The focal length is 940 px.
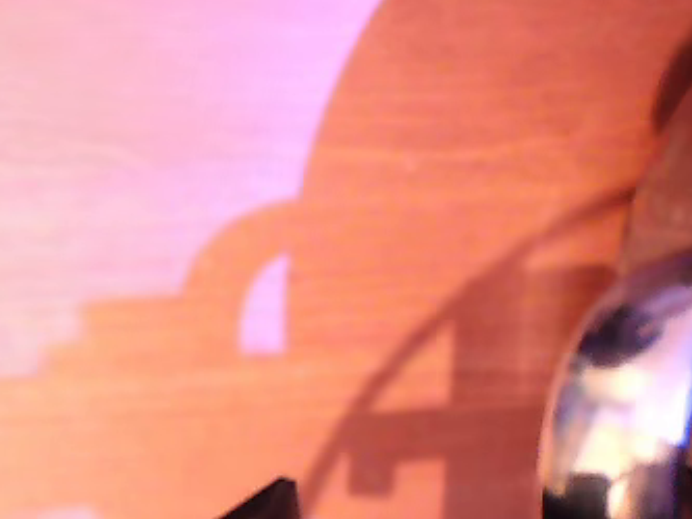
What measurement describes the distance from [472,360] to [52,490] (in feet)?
0.29

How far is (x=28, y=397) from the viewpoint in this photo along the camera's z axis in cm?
19.0

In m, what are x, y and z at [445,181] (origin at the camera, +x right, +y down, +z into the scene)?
(0.021, -0.016, 0.196)

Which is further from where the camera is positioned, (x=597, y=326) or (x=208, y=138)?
(x=208, y=138)

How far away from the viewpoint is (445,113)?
195 millimetres

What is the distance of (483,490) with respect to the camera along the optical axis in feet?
0.66

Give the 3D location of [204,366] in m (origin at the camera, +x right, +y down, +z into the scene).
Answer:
(-0.028, 0.022, 0.193)

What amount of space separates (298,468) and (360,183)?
0.199ft

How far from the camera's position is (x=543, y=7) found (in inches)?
7.70

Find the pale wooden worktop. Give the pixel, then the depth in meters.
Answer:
(44, 140), 0.187 meters

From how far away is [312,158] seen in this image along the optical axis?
0.632ft

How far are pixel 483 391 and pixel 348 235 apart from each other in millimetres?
45

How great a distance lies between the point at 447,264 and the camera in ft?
0.65

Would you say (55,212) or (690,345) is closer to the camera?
(690,345)

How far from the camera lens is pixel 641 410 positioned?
100 mm

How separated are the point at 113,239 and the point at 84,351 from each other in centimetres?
2.3

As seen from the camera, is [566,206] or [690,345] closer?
[690,345]

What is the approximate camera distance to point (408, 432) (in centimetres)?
19.9
